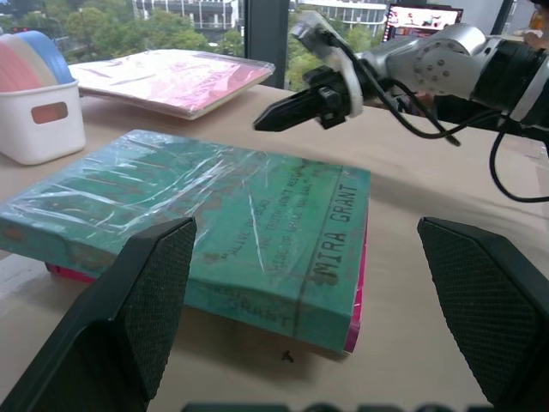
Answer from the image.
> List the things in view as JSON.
["green book", "pink book", "plastic-wrapped pink and white item", "white basket", "colored round items", "robot arm", "table", "window", "screen"]
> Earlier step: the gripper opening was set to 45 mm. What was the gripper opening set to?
45 mm
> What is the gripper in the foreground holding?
The gripper in the foreground is open and holding nothing.
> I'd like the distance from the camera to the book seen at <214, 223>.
approximately 21.5 centimeters
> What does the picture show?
A green book wrapped in clear plastic lies on top of something pink on a table by a window, with a robot arm behind it and gripper fingers in the foreground.
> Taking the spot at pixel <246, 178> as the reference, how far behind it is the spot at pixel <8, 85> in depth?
approximately 8.5 centimeters
